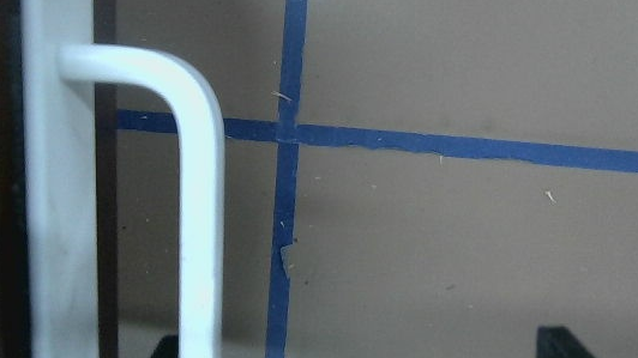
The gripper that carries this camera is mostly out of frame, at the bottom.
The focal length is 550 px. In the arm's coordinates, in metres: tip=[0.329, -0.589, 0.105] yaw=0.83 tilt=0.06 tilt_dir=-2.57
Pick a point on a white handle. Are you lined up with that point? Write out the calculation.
White handle: pixel (202, 211)
Where the gripper would land: (360, 245)
Error right in the image ≈ -0.038 m
Error up in the image ≈ 0.044 m
Image right, in the arm's axes = (cos(yaw), sin(yaw)) = (cos(0.83), sin(0.83)) = (0.675, 0.738)
Image up, in the arm's axes = (-sin(yaw), cos(yaw)) = (-0.738, 0.675)
Move = error right × image right + error up × image up = -0.038 × (0.675, 0.738) + 0.044 × (-0.738, 0.675) = (-0.058, 0.002) m
New position = tip + move = (0.329, -0.589) + (-0.058, 0.002) = (0.271, -0.587) m
Distance to move = √((-0.058)² + 0.002²) = 0.058 m
Lined up (within 0.02 m)? 0.058 ≥ 0.02, so no
